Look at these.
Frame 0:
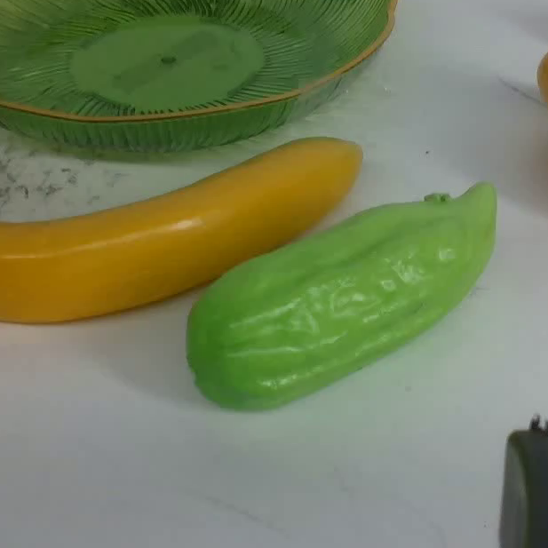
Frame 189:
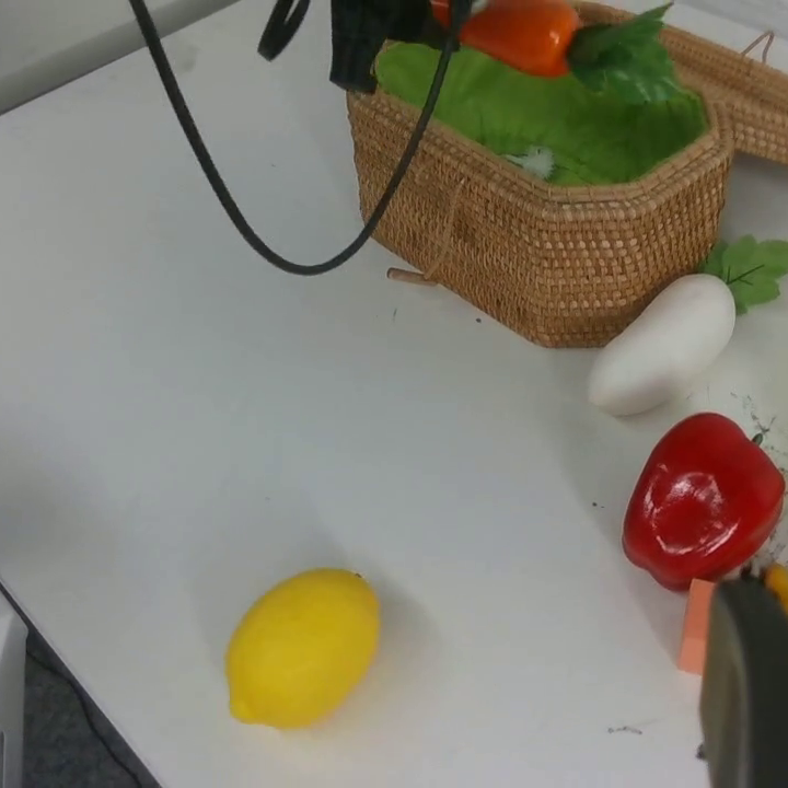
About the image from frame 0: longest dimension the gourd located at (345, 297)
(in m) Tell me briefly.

I'd guess 0.117 m.

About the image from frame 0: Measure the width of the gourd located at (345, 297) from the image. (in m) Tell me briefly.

The gourd located at (345, 297): about 0.046 m.

